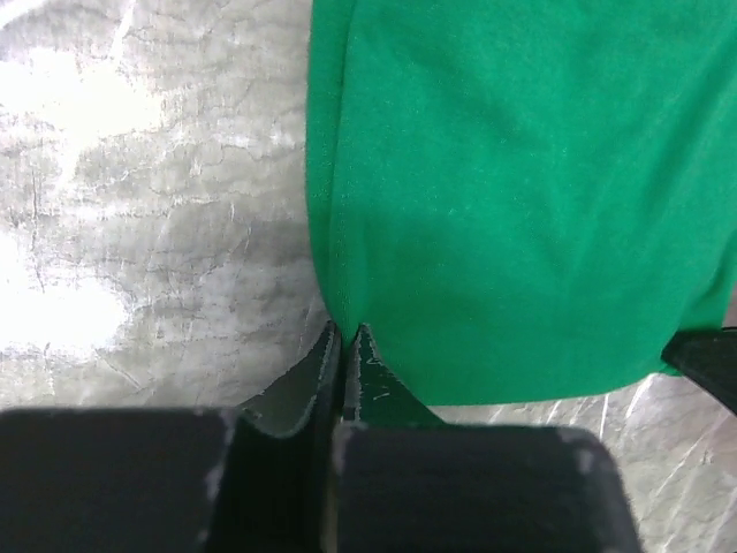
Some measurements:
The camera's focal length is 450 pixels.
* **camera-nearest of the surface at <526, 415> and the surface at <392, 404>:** The surface at <392, 404>.
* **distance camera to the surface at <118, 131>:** 11.9 centimetres.
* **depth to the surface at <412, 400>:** 8.5 centimetres.
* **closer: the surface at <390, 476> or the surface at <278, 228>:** The surface at <390, 476>.
